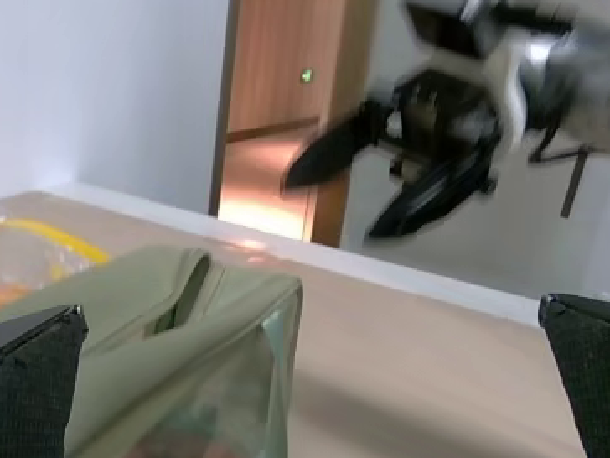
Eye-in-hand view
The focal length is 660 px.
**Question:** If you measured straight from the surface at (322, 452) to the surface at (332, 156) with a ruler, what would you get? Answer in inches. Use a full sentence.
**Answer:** The actual distance between the surface at (322, 452) and the surface at (332, 156) is close to 8 in.

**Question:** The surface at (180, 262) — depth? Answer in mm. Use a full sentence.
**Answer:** The camera sees the surface at (180, 262) at a depth of 318 mm.

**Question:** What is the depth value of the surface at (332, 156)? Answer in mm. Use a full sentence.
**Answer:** In this image, the depth of the surface at (332, 156) is roughly 372 mm.

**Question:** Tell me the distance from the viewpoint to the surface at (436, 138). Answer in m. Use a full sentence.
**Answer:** Looking through the camera, the surface at (436, 138) is about 0.35 m away.

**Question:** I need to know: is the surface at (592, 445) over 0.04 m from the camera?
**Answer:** yes

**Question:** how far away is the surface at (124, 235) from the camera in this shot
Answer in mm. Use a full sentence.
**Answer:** The surface at (124, 235) sits 816 mm from the camera.

